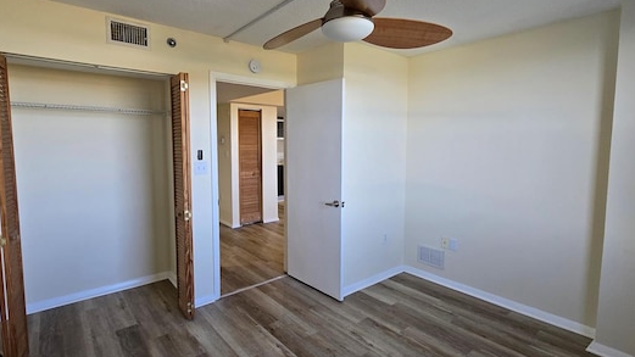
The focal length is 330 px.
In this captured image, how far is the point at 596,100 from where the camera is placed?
8.09 feet

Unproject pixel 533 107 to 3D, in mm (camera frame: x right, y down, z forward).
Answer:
(1825, -602, 2789)

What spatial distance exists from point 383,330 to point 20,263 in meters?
2.66

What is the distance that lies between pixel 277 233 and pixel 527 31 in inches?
168

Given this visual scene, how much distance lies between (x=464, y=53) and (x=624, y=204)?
5.90 ft

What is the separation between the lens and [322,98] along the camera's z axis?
124 inches

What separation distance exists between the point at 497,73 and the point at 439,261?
1.96 metres

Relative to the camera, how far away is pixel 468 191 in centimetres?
328

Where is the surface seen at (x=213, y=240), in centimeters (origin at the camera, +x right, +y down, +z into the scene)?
(-99, 59, 321)

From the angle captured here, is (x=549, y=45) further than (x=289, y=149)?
No

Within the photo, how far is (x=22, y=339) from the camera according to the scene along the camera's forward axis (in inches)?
90.3

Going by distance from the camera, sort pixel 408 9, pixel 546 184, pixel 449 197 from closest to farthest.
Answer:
pixel 408 9
pixel 546 184
pixel 449 197

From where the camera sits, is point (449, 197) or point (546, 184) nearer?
point (546, 184)

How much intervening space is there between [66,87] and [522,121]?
4038 mm

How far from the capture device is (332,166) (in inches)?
123

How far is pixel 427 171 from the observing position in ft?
11.8

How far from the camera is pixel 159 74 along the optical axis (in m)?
2.78

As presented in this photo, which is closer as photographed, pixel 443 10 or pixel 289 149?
pixel 443 10

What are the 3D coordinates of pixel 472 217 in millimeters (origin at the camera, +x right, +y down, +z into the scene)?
(1515, 375, 3274)

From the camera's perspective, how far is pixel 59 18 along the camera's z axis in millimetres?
2270

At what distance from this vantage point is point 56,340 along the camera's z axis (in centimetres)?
260

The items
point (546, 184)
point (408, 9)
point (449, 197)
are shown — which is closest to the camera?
point (408, 9)

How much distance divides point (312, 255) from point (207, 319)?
1.13 meters
